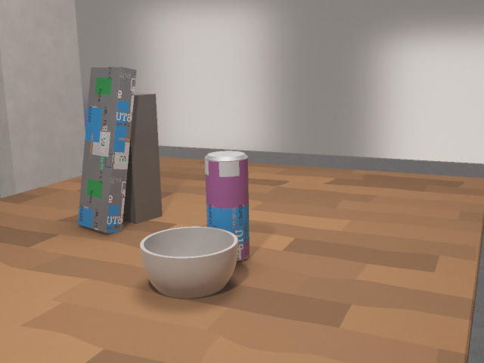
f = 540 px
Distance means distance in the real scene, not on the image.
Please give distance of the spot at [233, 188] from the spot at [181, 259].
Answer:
about 13 centimetres
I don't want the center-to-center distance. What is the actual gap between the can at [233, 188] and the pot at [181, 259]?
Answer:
about 1 centimetre
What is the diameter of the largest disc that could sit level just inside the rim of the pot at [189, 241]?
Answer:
about 10 centimetres
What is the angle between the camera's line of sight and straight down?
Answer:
about 78°
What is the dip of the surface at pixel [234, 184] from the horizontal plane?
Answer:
about 90°
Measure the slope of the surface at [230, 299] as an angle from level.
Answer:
about 0°
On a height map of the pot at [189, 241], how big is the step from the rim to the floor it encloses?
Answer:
about 5 centimetres
